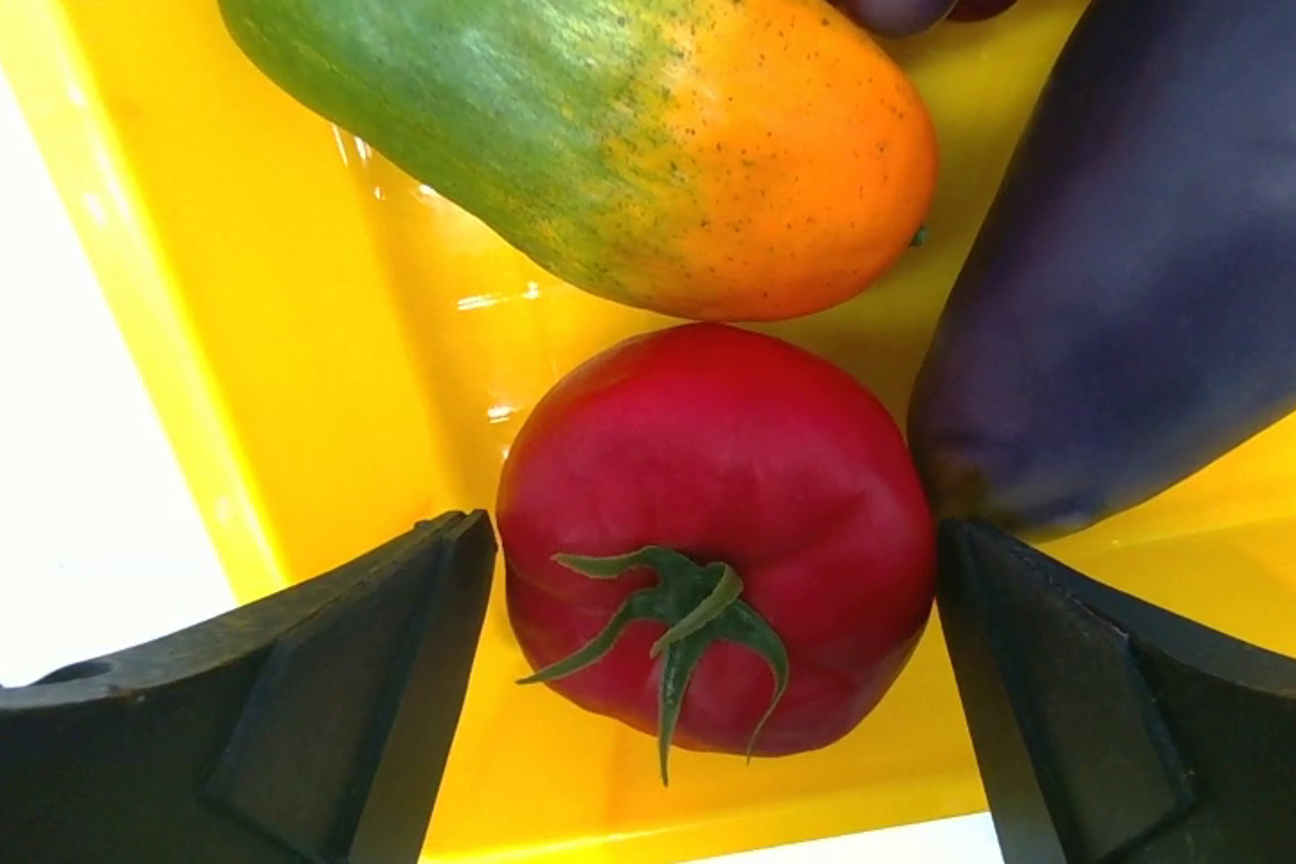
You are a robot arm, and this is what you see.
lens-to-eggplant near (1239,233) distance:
107 mm.
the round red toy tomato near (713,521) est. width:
72 mm.
